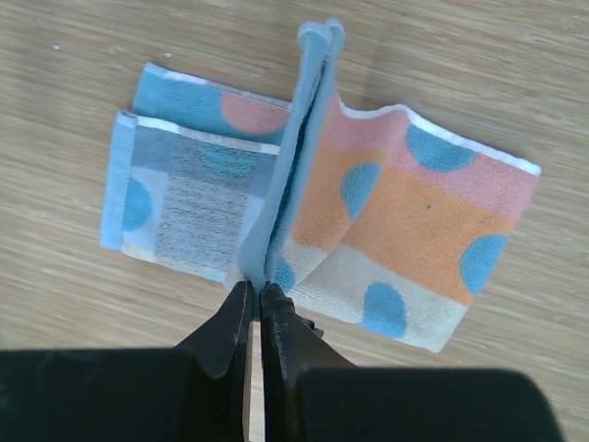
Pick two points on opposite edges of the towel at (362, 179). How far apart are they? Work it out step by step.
Physical size ~ 27.8 cm
Edge pixels: (134, 105), (513, 228)
Size in the image = sqrt((513 - 134)**2 + (228 - 105)**2) = 398 px
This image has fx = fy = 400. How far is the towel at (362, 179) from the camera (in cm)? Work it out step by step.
Depth = focal length * physical size / size in the image = 400 * 27.8 / 398 = 27.9 cm
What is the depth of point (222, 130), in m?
0.278
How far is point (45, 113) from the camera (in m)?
0.295
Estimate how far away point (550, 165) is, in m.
0.260
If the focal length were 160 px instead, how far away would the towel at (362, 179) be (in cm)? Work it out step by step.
Depth = focal length * physical size / size in the image = 160 * 27.8 / 398 = 11.2 cm
